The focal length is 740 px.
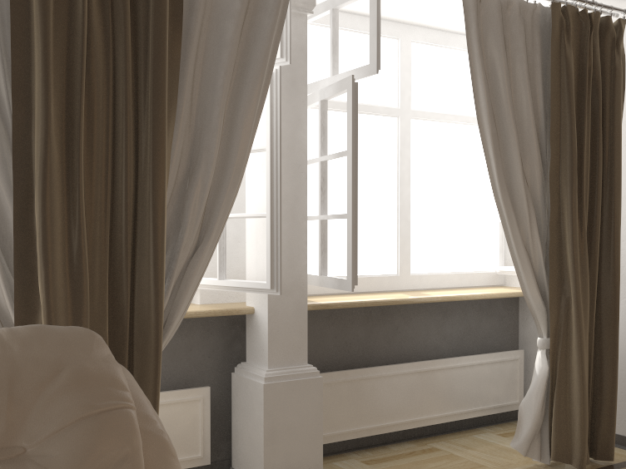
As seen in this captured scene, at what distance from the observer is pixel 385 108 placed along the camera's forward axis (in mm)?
4083

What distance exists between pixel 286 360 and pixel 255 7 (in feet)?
4.79

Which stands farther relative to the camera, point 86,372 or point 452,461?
point 452,461

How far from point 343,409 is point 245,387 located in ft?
2.20

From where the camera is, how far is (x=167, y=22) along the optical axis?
2420 mm

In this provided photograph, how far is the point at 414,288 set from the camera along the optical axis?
165 inches

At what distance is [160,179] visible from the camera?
2.39 metres

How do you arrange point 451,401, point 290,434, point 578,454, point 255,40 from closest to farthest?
1. point 255,40
2. point 290,434
3. point 578,454
4. point 451,401

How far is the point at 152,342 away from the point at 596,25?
266 cm

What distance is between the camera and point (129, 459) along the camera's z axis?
1599mm

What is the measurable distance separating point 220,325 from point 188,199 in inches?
40.4

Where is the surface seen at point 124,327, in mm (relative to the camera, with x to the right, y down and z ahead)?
(-616, 303, 2389)

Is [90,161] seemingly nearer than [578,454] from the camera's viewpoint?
Yes

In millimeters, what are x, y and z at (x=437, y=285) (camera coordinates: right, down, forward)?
(720, 298, 4289)

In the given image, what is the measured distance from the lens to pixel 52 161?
2183 mm

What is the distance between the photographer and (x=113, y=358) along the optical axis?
177cm

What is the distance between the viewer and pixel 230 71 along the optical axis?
2.62m

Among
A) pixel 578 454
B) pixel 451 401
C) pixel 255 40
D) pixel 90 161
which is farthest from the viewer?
pixel 451 401

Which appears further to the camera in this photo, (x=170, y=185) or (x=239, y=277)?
(x=239, y=277)

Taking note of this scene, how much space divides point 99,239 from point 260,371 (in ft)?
3.53

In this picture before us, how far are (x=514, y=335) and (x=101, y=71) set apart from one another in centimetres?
306

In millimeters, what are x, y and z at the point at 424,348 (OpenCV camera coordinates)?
(620, 635, 4093)

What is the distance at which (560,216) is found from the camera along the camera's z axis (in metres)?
3.50
